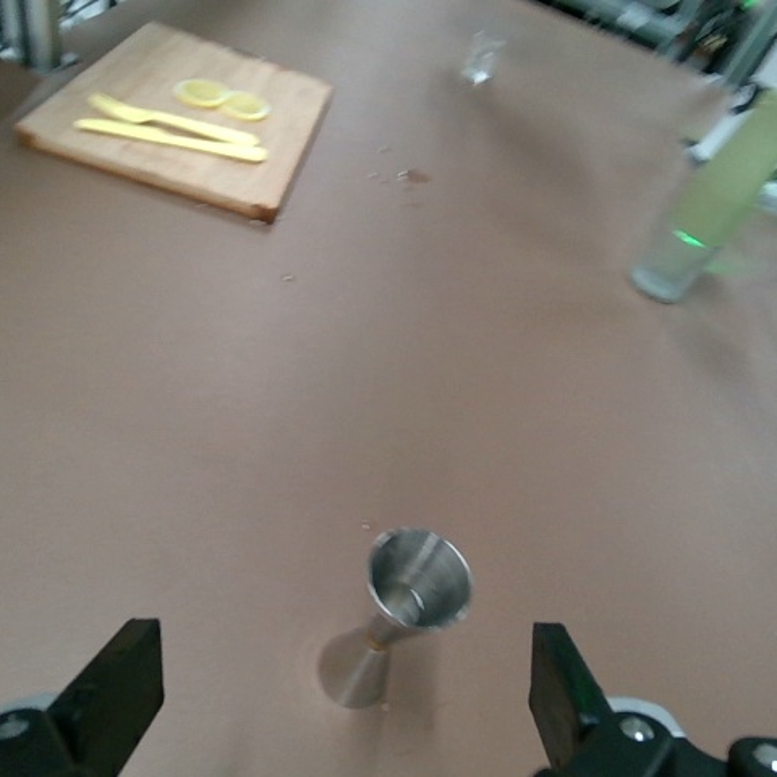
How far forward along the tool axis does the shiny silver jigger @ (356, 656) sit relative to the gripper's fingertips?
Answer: 18.3 cm
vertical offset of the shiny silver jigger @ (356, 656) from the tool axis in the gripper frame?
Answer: 10.3 cm down
